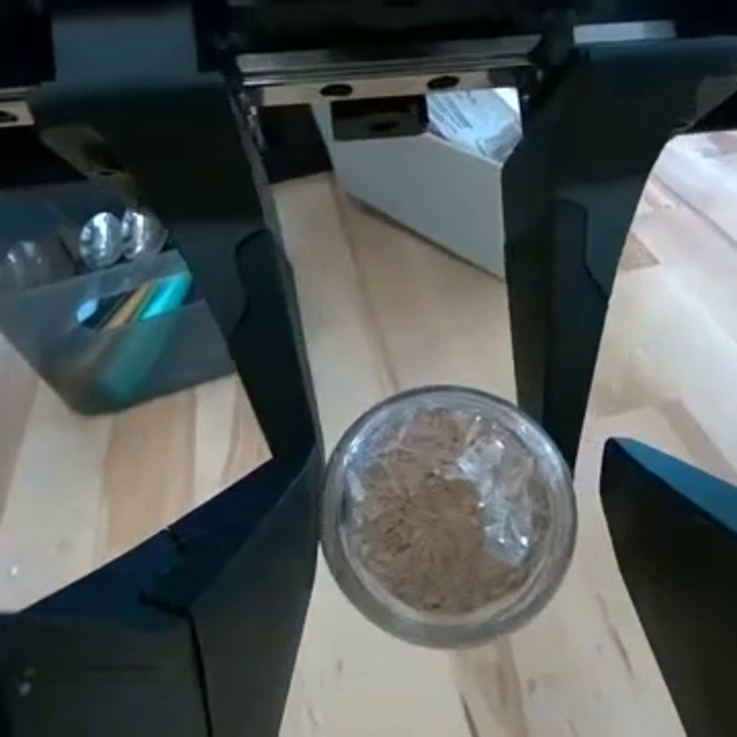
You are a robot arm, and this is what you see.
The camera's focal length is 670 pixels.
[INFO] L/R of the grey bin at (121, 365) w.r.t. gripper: Left
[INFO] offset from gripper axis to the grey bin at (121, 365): 149 millimeters left; 57 millimeters down
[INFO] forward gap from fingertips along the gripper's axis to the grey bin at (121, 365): 201 millimeters
